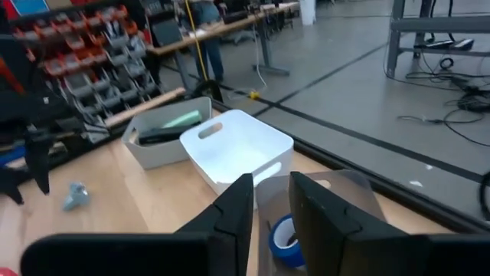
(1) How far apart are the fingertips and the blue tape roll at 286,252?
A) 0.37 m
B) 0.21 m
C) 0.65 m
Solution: B
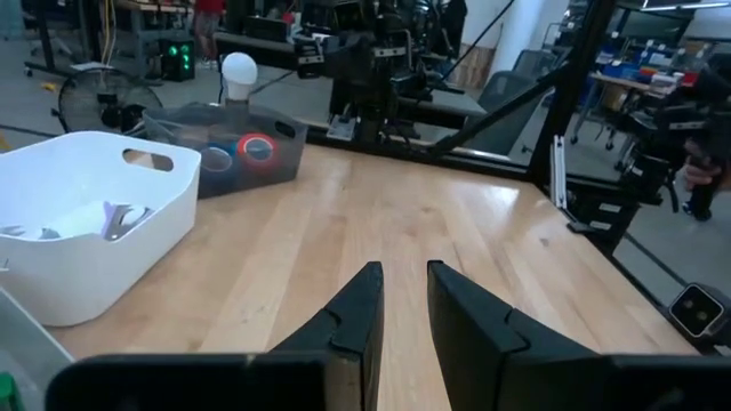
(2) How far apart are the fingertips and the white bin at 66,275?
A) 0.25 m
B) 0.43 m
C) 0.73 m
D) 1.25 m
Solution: A
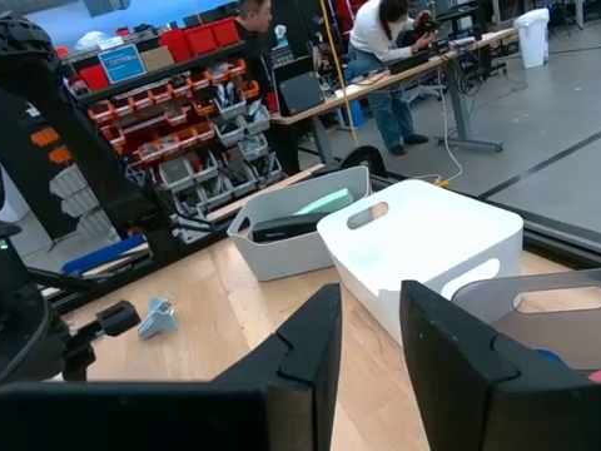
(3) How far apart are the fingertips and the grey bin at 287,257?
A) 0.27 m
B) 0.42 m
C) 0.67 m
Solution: B
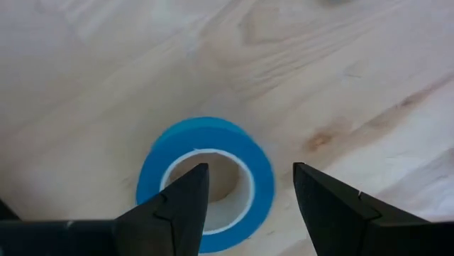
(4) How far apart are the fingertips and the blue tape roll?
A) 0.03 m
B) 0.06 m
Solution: A
